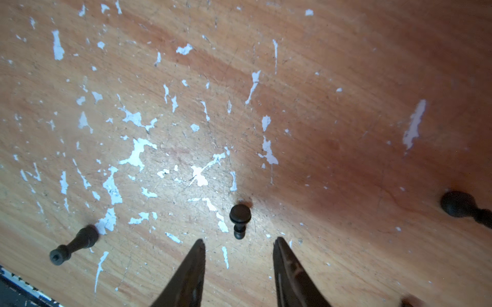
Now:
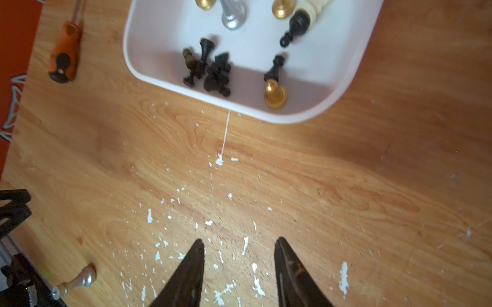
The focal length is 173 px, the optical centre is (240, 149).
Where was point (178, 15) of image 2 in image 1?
out of view
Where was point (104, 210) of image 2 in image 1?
out of view
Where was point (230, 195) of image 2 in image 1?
out of view
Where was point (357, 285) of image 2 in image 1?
[434, 133]
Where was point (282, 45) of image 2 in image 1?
out of view
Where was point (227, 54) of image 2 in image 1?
out of view
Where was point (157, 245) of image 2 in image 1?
[79, 100]
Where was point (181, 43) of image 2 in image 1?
out of view
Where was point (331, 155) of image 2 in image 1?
out of view
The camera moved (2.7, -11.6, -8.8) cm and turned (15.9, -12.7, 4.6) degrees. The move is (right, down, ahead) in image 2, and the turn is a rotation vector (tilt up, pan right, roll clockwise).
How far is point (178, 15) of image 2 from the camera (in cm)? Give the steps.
In image 1: out of view, so can't triangulate
Depth by eye: about 25.1 cm
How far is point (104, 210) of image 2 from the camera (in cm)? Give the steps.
In image 1: out of view, so can't triangulate
Depth by eye: about 29.7 cm
